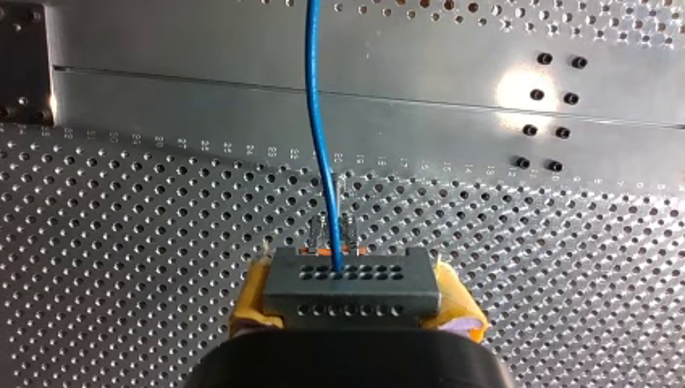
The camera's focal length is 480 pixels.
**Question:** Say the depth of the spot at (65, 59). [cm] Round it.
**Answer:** Depth: 41 centimeters.

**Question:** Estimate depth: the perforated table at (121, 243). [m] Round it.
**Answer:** I'd say 0.46 meters.

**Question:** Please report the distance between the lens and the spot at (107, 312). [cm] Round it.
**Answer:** Its depth is about 49 centimeters.

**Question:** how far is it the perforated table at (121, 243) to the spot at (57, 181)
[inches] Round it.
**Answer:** The distance is about 3 inches.

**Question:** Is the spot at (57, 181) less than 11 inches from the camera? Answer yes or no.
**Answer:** No

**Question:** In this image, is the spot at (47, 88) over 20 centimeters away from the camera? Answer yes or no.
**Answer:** Yes

